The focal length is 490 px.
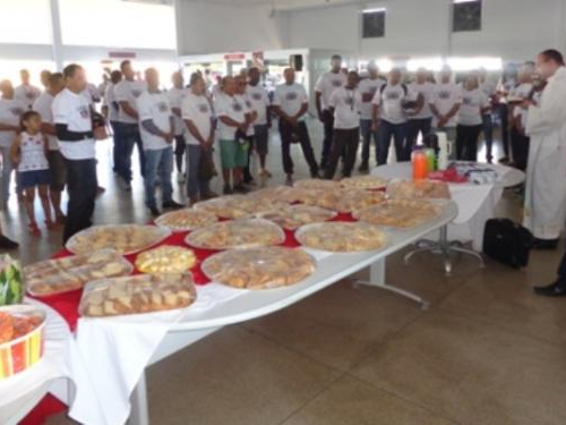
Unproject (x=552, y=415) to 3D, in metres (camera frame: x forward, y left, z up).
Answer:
(2.17, -1.21, -0.91)

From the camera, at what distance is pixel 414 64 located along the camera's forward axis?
15.8 meters

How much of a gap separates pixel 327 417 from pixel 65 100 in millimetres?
3463

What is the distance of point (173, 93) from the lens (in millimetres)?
7515

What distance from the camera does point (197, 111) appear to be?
238 inches

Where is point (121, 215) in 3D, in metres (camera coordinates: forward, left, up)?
(5.79, 1.86, -0.04)

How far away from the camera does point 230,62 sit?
50.5ft

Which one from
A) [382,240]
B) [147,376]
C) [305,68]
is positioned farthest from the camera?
[305,68]

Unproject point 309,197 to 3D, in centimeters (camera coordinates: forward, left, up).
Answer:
(294, -16, 9)

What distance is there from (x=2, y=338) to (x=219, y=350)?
63.9 inches

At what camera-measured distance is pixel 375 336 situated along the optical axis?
115 inches

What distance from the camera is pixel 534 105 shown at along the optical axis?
13.4 feet

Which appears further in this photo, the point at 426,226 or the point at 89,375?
the point at 426,226

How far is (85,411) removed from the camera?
1.58 m

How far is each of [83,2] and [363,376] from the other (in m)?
14.8

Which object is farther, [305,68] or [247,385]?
[305,68]

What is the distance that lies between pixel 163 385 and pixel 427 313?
5.62ft

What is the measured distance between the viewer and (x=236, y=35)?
1760 cm

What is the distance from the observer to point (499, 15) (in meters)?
13.9

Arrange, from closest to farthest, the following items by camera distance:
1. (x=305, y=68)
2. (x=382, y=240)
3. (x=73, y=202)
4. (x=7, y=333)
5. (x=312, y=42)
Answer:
(x=7, y=333) < (x=382, y=240) < (x=73, y=202) < (x=305, y=68) < (x=312, y=42)

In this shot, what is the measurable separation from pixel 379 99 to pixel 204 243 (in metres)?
5.95

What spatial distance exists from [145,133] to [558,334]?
443cm

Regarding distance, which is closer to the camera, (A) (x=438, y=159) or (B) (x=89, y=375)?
(B) (x=89, y=375)
